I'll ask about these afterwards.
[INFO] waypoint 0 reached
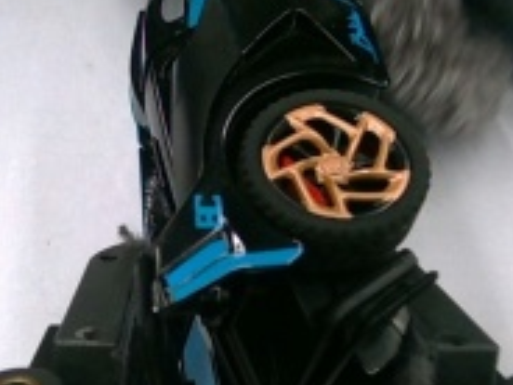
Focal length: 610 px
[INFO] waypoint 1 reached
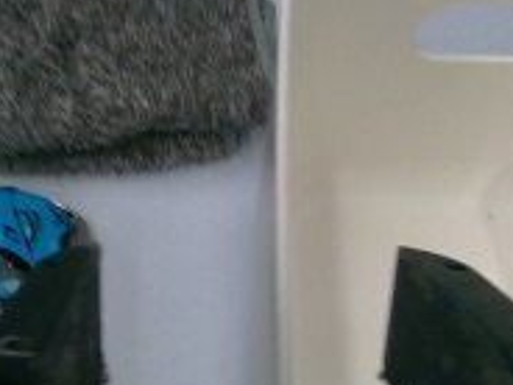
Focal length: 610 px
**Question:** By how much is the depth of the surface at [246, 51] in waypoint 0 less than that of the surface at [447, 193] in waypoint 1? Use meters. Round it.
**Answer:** 0.22 m

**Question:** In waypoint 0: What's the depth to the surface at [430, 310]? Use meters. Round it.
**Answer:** 0.07 m

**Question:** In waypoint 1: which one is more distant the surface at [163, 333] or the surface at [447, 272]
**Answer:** the surface at [163, 333]

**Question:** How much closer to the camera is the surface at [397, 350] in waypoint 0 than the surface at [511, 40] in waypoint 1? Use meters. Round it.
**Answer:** 0.26 m

